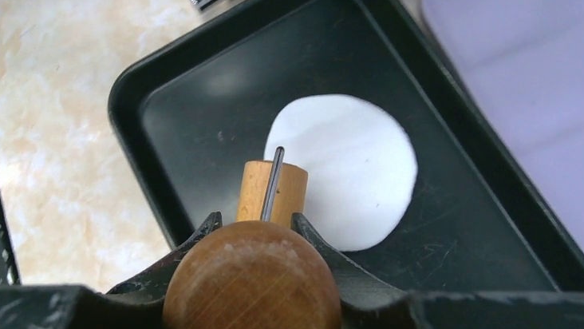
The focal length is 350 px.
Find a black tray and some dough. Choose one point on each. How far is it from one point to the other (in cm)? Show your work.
Black tray: at (324, 37), depth: about 28.7 cm
Dough: at (345, 140), depth: about 26.3 cm
Gap in the image plane: about 9.0 cm
Depth gap = 28.7 - 26.3 = 2.4 cm
Total distance = sqrt(gap in the image plane^2 + depth gap^2) = sqrt(9.0^2 + 2.4^2) = 9.3 cm
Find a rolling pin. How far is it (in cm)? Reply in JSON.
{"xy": [253, 310], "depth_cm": 6.7}
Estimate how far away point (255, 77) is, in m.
0.286
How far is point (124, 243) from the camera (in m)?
0.274
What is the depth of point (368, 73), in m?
0.279
